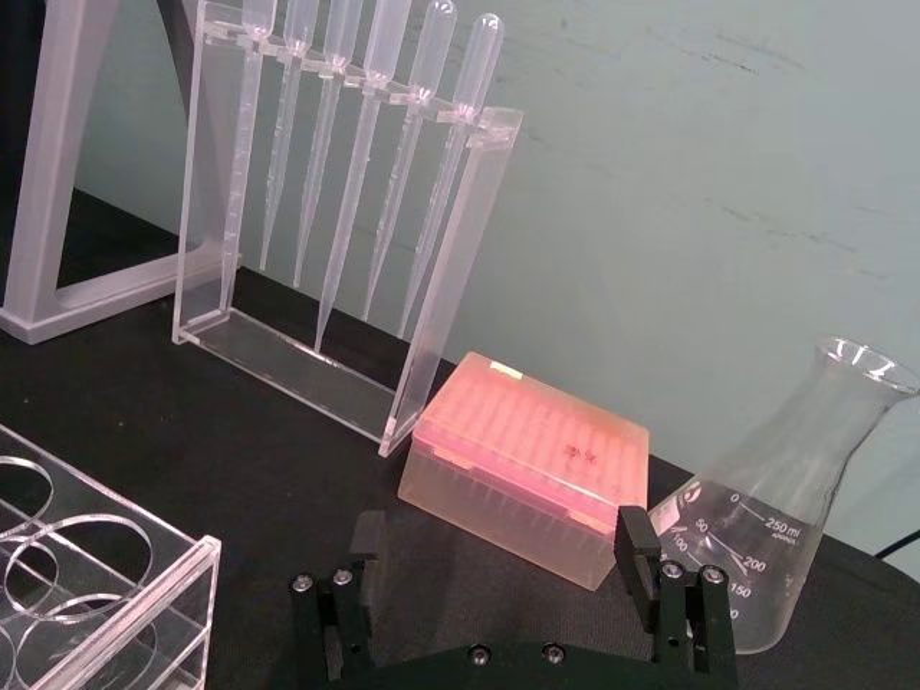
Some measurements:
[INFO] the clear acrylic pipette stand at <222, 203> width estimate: 16.1 cm.
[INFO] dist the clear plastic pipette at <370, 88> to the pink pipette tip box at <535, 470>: 19.1 cm.
